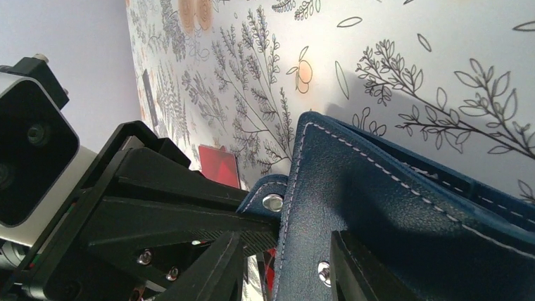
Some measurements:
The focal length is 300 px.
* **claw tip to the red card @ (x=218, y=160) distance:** 6.1 inches
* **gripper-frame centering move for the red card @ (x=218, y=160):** left by 2.3 inches and down by 1.8 inches
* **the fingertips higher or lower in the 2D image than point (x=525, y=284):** higher
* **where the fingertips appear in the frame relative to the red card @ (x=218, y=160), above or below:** below
